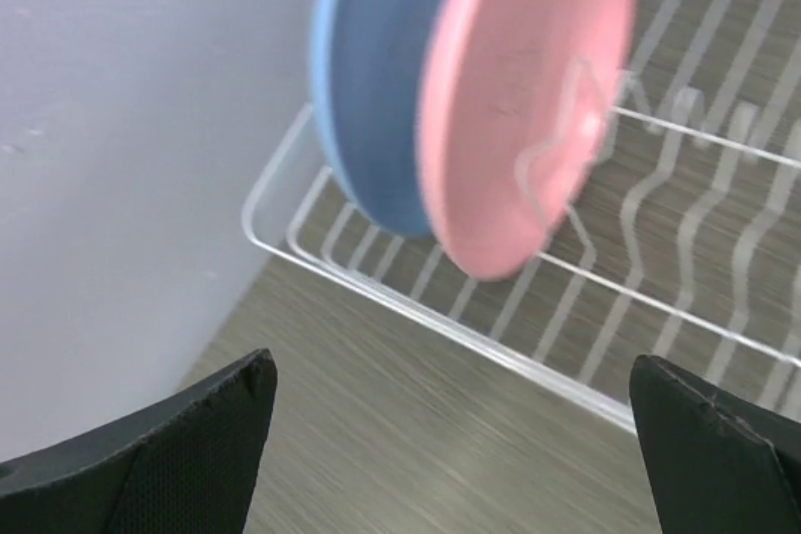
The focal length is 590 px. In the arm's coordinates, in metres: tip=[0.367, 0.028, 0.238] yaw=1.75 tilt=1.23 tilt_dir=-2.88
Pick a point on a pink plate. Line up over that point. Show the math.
Pink plate: pixel (516, 98)
Going straight down, the gripper lands at: (544, 449)
Gap right in the picture ≈ 0.006 m (measured parallel to the ground, though from here the point appears left of the landing spot)
Gap up in the picture ≈ 0.151 m
Picture right, in the arm's axes = (cos(yaw), sin(yaw)) = (cos(1.75), sin(1.75)) = (-0.178, 0.984)
Picture up, in the arm's axes = (-sin(yaw), cos(yaw)) = (-0.984, -0.178)
Move = gap right * picture right + gap up * picture up = 0.006 * (-0.178, 0.984) + 0.151 * (-0.984, -0.178) = (-0.150, -0.021) m
Goal = tip + move = (0.367, 0.028) + (-0.150, -0.021) = (0.217, 0.007) m
Length of the move = sqrt((-0.150)^2 + (-0.021)^2) = 0.151 m
Lined up to begin with (within 0.02 m)? 0.151 >= 0.02, so no
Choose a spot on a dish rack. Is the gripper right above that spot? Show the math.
Dish rack: pixel (441, 322)
Going straight down, the gripper lands at: (544, 449)
Gap right in the picture ≈ -0.062 m
Gap up in the picture ≈ 0.081 m
Picture right, in the arm's axes = (cos(yaw), sin(yaw)) = (cos(1.75), sin(1.75)) = (-0.178, 0.984)
Picture up, in the arm's axes = (-sin(yaw), cos(yaw)) = (-0.984, -0.178)
Move = gap right * picture right + gap up * picture up = -0.062 * (-0.178, 0.984) + 0.081 * (-0.984, -0.178) = (-0.069, -0.075) m
Goal = tip + move = (0.367, 0.028) + (-0.069, -0.075) = (0.298, -0.047) m
Length of the move = sqrt((-0.069)^2 + (-0.075)^2) = 0.102 m
Lined up (within 0.02 m)? 0.102 >= 0.02, so no
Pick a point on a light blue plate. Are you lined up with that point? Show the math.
Light blue plate: pixel (365, 83)
Going straight down, the gripper lands at: (544, 449)
Gap right in the picture ≈ -0.055 m
Gap up in the picture ≈ 0.141 m
Picture right, in the arm's axes = (cos(yaw), sin(yaw)) = (cos(1.75), sin(1.75)) = (-0.178, 0.984)
Picture up, in the arm's axes = (-sin(yaw), cos(yaw)) = (-0.984, -0.178)
Move = gap right * picture right + gap up * picture up = -0.055 * (-0.178, 0.984) + 0.141 * (-0.984, -0.178) = (-0.129, -0.079) m
Goal = tip + move = (0.367, 0.028) + (-0.129, -0.079) = (0.238, -0.051) m
Length of the move = sqrt((-0.129)^2 + (-0.079)^2) = 0.151 m
Lined up (within 0.02 m)? 0.151 >= 0.02, so no
